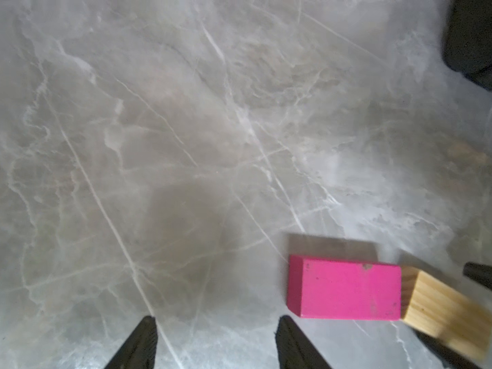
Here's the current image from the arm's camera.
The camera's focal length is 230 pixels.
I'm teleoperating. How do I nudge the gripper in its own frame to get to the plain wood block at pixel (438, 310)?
right: 127 mm, then down: 23 mm, then forward: 28 mm
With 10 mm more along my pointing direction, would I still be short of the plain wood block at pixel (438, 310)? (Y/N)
Y
